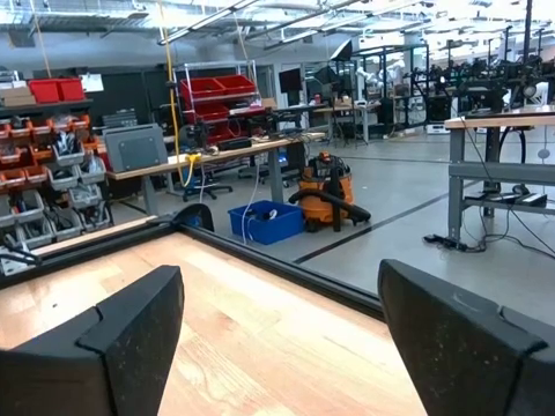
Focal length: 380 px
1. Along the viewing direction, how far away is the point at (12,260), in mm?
It's about 644 millimetres away.
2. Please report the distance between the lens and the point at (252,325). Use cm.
Looks like 43.5 centimetres.
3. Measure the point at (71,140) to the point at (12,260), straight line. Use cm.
149.5 centimetres
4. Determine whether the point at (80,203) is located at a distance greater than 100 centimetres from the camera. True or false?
True
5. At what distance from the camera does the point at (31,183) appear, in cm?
185.8 centimetres from the camera.
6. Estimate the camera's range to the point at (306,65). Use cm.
Somewhere near 505.5 centimetres.
